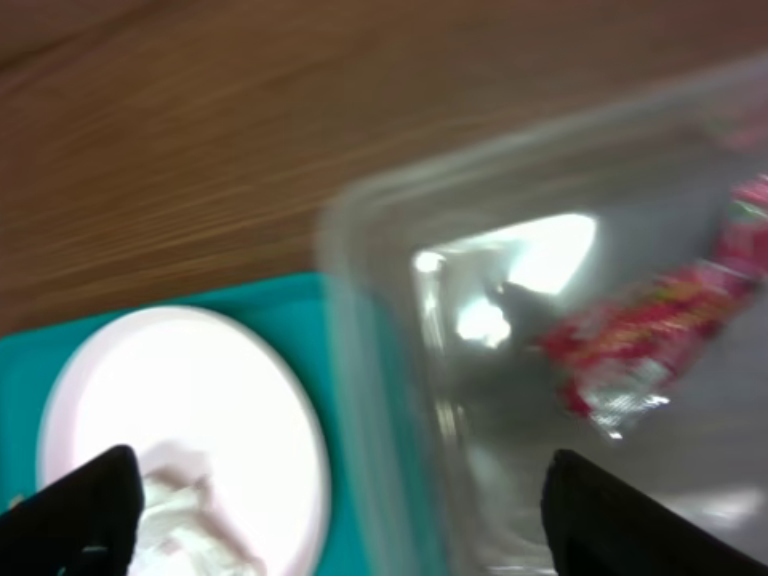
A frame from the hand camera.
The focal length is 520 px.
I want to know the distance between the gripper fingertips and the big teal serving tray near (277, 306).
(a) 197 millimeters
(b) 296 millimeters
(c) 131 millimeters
(a) 197 millimeters
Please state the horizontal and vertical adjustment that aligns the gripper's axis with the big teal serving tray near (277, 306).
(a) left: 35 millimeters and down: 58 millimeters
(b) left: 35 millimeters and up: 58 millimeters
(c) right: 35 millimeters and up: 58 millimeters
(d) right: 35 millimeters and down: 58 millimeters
(a) left: 35 millimeters and down: 58 millimeters
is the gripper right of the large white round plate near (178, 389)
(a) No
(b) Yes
(b) Yes
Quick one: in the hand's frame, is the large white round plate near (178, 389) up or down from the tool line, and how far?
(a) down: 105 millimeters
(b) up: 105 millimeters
(a) down: 105 millimeters
